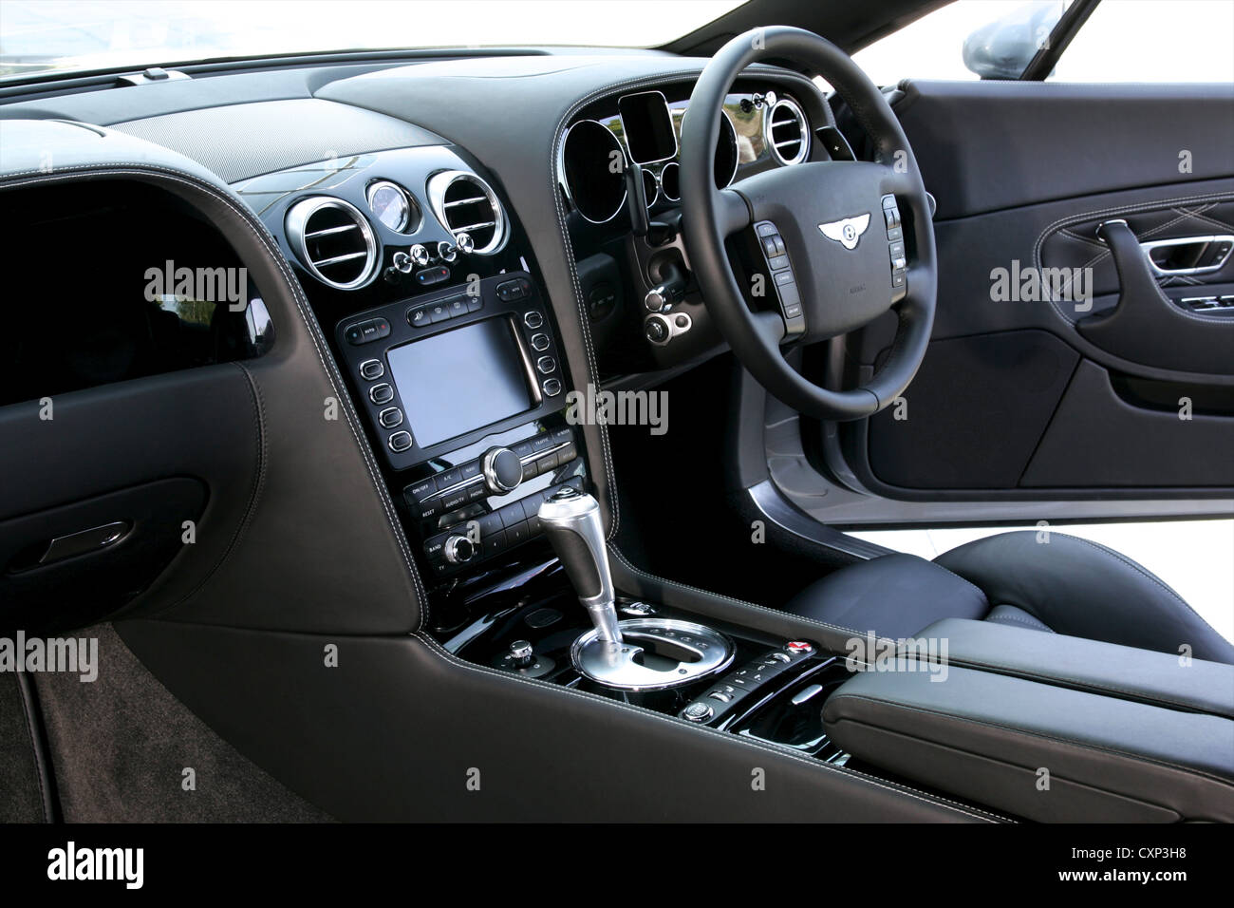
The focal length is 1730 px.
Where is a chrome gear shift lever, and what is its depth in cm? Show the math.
Location: (583, 555)
Edges: (560, 489), (613, 643)
Apparent size = √((613 - 560)² + (643 - 489)²) = 163 px
Real size ≈ 13.6 cm
Distance = focal length × real size / apparent size = 1730 × 13.6 / 163 = 144.3 cm
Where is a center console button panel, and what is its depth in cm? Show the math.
Location: (430, 321)
Edges: (358, 393), (553, 333)
Apparent size = √((553 - 358)² + (393 - 333)²) = 204 px
Real size ≈ 18.0 cm
Distance = focal length × real size / apparent size = 1730 × 18.0 / 204 = 152.6 cm
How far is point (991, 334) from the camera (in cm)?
214.2
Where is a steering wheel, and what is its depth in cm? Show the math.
Location: (813, 234)
Edges: (754, 29), (862, 415)
Apparent size = √((862 - 754)² + (415 - 29)²) = 401 px
Real size ≈ 37.2 cm
Distance = focal length × real size / apparent size = 1730 × 37.2 / 401 = 160.5 cm
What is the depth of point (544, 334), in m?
1.604
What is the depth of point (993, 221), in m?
2.107
